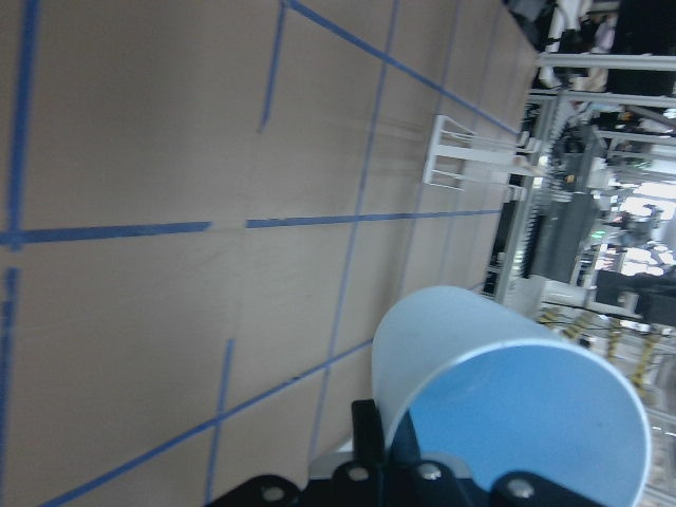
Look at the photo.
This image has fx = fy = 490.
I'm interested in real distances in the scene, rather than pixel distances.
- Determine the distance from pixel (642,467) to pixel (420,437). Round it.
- 3 in
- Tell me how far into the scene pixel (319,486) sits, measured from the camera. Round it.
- 5 in
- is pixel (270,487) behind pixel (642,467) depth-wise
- no
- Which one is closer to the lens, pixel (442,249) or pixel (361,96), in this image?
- pixel (361,96)
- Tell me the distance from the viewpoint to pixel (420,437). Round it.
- 8 in
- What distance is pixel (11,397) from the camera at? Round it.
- 14 in
